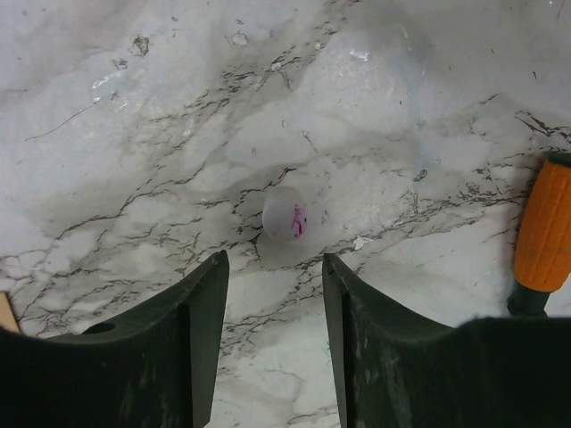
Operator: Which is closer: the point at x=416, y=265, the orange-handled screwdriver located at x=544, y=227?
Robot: The orange-handled screwdriver located at x=544, y=227 is nearer the lens.
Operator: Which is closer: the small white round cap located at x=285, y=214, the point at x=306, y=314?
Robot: The small white round cap located at x=285, y=214 is nearer the lens.
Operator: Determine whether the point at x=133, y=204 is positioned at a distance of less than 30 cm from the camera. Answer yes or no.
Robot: Yes.
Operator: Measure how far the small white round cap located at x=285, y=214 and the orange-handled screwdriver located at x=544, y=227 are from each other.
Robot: About 11.7 cm apart.
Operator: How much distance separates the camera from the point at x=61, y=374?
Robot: Close to 4.6 cm.
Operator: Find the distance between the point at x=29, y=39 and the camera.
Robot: 14.5 cm, roughly.
